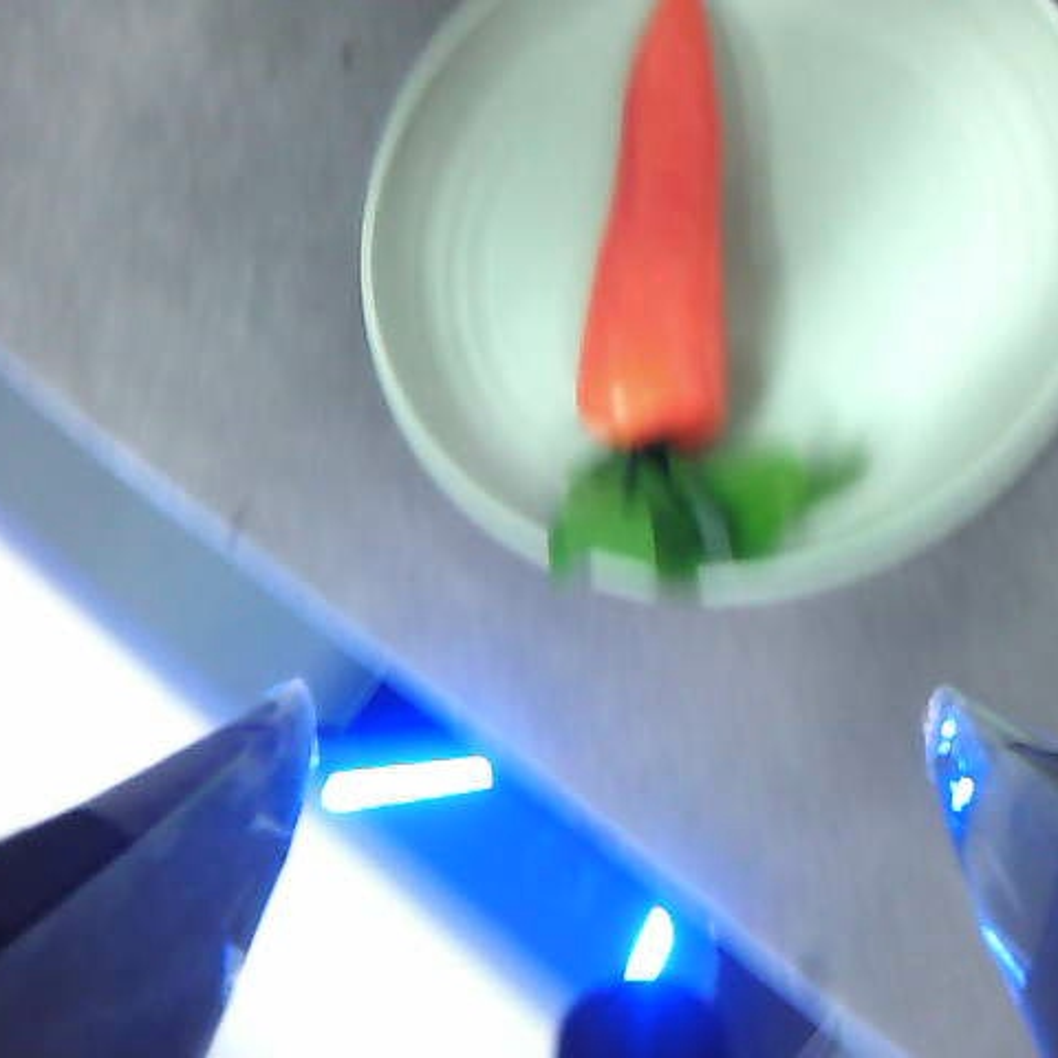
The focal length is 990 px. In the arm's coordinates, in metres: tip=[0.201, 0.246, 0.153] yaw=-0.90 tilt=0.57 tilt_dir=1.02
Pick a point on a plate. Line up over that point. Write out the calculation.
Plate: at (929, 192)
Where the gripper would land: (731, 701)
Gap right in the image: about 0.055 m
Gap up in the image: about 0.138 m
Image right, in the arm's axes = (cos(yaw), sin(yaw)) = (cos(-0.90), sin(-0.90)) = (0.622, -0.783)
Image up, in the arm's axes = (-sin(yaw), cos(yaw)) = (0.783, 0.622)
Move = gap right * image right + gap up * image up = 0.055 * (0.622, -0.783) + 0.138 * (0.783, 0.622) = (0.142, 0.043) m
Target = tip + move = (0.201, 0.246) + (0.142, 0.043) = (0.343, 0.289) m
Length of the move = sqrt(0.142^2 + 0.043^2) = 0.148 m
Lined up before moving (within 0.02 m)? 0.148 >= 0.02, so no
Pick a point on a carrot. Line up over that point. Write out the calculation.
Carrot: at (655, 331)
Where the gripper would land: (731, 701)
Gap right in the image: about -0.015 m
Gap up in the image: about 0.091 m
Image right, in the arm's axes = (cos(yaw), sin(yaw)) = (cos(-0.90), sin(-0.90)) = (0.622, -0.783)
Image up, in the arm's axes = (-sin(yaw), cos(yaw)) = (0.783, 0.622)
Move = gap right * image right + gap up * image up = -0.015 * (0.622, -0.783) + 0.091 * (0.783, 0.622) = (0.062, 0.068) m
Target = tip + move = (0.201, 0.246) + (0.062, 0.068) = (0.263, 0.314) m
Length of the move = sqrt(0.062^2 + 0.068^2) = 0.092 m
Lined up before moving (within 0.02 m)? 0.092 >= 0.02, so no
